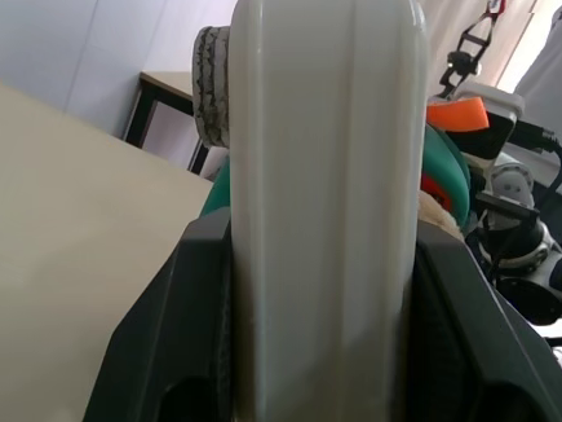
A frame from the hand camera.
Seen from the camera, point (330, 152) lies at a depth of 0.069 m.
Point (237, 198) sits 0.073 m from the camera.
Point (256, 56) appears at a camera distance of 0.070 m.
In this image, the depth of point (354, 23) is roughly 0.070 m.
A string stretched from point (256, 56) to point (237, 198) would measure 0.020 m.
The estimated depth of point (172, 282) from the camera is 0.068 m.
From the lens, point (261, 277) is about 0.070 m away.
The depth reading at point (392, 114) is 0.069 m.
